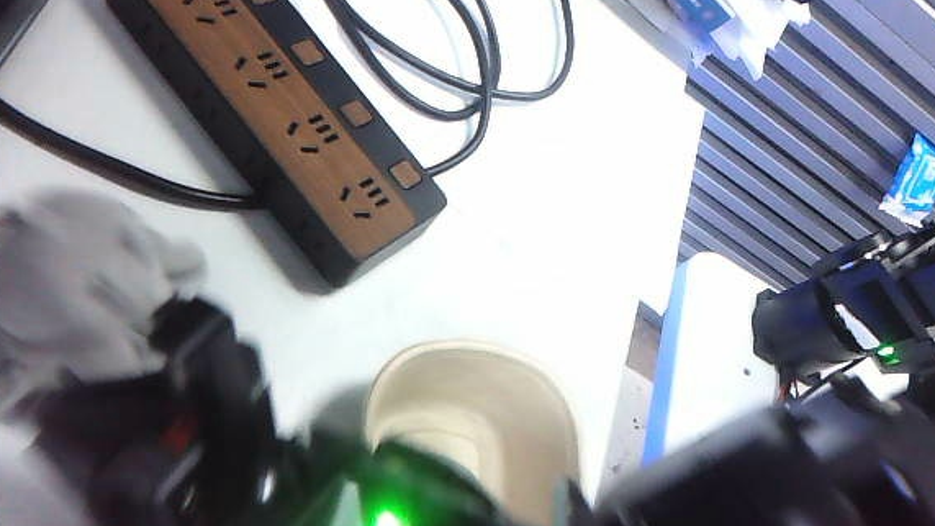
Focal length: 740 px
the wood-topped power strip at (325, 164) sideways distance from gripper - left: 9.3 cm
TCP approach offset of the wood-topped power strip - 26.4 cm
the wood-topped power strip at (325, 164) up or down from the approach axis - down
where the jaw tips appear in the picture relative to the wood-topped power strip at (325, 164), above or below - below
